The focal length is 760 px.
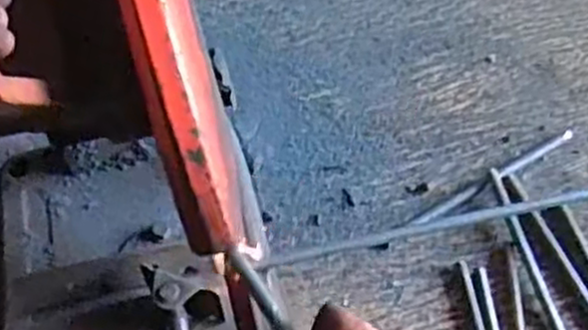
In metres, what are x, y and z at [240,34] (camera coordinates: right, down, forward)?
(-0.070, -0.172, 1.010)

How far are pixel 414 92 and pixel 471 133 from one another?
9.2 centimetres

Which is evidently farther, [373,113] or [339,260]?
[373,113]

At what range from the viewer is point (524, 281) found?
773 millimetres

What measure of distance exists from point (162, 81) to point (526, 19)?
743 millimetres

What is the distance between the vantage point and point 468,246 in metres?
0.803

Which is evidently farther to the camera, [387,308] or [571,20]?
[571,20]

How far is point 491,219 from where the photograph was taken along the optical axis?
2.659 ft

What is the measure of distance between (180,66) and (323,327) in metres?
0.206

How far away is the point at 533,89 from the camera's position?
925 mm

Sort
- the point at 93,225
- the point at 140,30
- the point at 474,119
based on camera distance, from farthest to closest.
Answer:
1. the point at 474,119
2. the point at 93,225
3. the point at 140,30

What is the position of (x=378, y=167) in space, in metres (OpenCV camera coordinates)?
(0.096, 0.003, 0.873)

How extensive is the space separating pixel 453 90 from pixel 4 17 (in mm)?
657

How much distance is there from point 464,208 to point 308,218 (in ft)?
0.558

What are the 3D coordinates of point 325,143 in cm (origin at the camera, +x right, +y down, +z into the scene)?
(3.7, -2.6, 89.6)

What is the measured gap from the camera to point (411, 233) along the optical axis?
0.820 metres

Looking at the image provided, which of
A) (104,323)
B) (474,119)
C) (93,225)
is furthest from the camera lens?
(474,119)

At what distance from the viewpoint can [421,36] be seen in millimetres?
996

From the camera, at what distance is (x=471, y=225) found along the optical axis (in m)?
0.814

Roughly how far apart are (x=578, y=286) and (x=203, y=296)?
380mm

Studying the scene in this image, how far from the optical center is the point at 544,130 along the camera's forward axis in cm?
88.7

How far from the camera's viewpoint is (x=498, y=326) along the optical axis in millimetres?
750

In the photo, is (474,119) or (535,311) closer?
(535,311)
